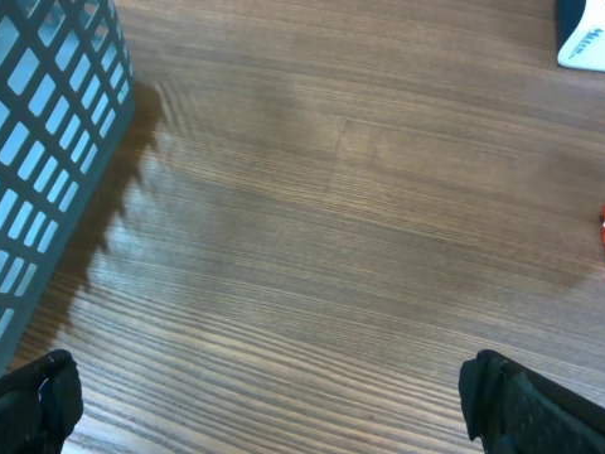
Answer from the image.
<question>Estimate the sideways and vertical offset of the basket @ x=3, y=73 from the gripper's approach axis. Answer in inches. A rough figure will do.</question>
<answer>left: 6 in / up: 2 in</answer>
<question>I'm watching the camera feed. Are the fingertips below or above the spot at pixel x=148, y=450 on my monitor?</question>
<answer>above</answer>
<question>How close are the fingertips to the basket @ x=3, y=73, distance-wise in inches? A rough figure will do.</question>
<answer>9 in</answer>
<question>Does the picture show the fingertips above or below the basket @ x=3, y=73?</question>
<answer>below</answer>
